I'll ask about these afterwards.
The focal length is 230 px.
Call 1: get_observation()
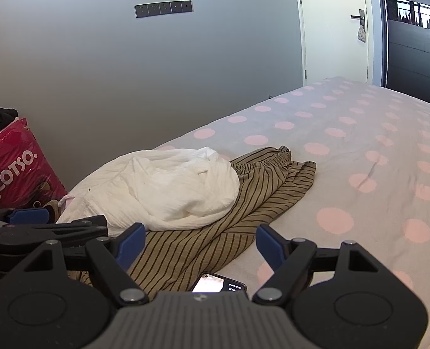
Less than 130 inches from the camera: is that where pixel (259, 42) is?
yes
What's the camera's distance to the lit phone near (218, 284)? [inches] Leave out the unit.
12.1
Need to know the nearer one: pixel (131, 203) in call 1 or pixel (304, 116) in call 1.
pixel (131, 203) in call 1
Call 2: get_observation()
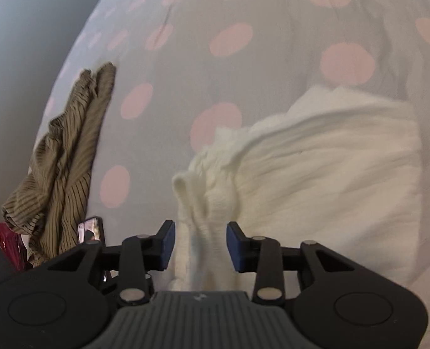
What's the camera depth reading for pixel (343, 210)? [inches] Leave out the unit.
6.0
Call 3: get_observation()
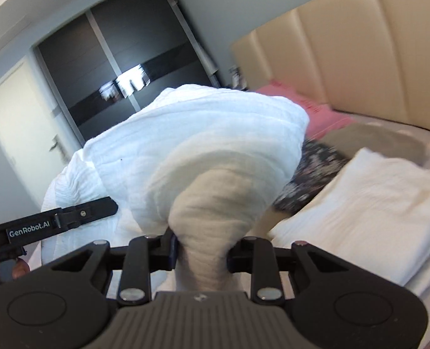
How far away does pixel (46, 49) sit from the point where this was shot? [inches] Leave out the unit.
74.6
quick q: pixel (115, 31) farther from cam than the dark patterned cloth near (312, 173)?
yes
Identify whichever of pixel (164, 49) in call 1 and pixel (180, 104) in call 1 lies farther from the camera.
pixel (180, 104) in call 1
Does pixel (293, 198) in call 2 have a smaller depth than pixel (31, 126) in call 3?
yes
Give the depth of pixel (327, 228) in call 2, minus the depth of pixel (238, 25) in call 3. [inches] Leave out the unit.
-52.0
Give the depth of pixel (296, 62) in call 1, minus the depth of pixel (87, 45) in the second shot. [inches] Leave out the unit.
67.8
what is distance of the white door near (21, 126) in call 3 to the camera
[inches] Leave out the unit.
80.2
